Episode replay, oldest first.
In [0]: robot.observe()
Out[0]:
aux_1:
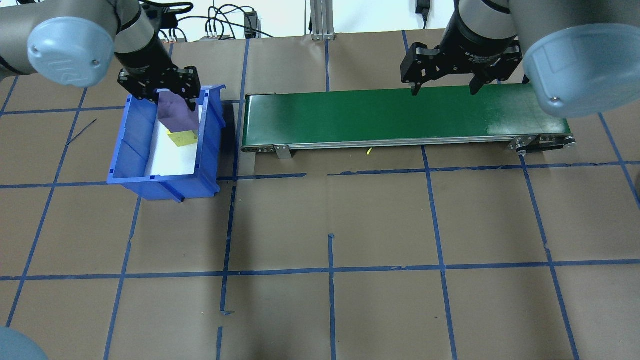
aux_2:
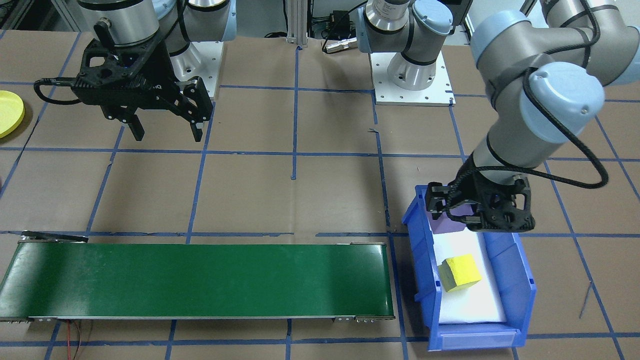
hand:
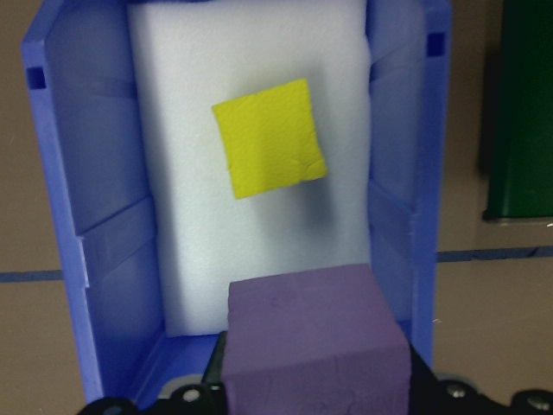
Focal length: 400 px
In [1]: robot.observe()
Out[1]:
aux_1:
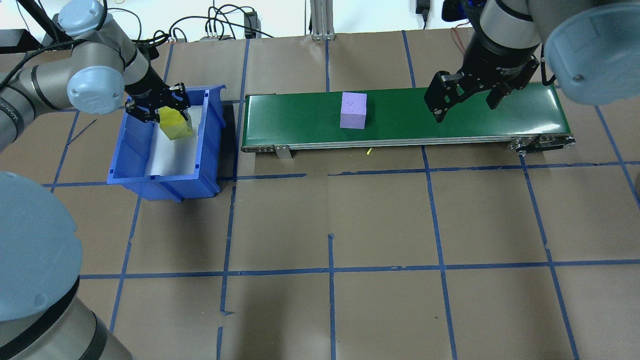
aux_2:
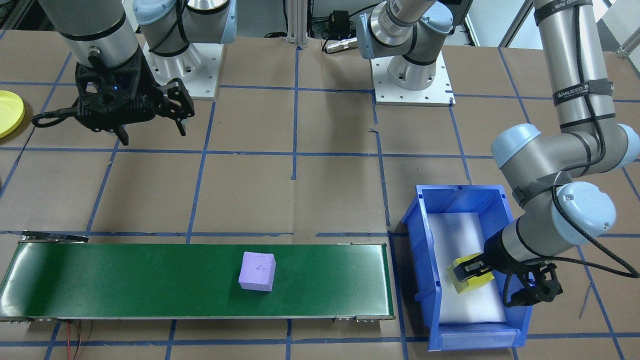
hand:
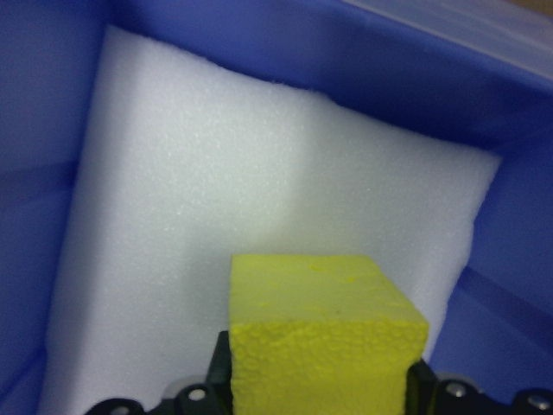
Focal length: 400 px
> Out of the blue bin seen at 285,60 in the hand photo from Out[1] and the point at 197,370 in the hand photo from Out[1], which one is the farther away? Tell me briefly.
The point at 197,370 in the hand photo from Out[1] lies farther out.
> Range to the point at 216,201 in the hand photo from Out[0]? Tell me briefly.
Maybe 31.0 cm.
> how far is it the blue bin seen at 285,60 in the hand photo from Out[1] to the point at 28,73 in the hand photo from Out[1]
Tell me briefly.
They're about 8.6 cm apart.
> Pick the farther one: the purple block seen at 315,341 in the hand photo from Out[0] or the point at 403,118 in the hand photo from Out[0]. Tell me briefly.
The point at 403,118 in the hand photo from Out[0] is deeper.
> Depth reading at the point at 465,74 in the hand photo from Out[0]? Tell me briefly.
Somewhere near 31.5 cm.
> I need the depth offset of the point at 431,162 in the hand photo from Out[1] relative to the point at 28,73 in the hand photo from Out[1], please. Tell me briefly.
Approximately 6.3 cm.
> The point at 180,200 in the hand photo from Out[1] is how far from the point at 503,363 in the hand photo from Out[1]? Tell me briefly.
Just about 14.4 cm.
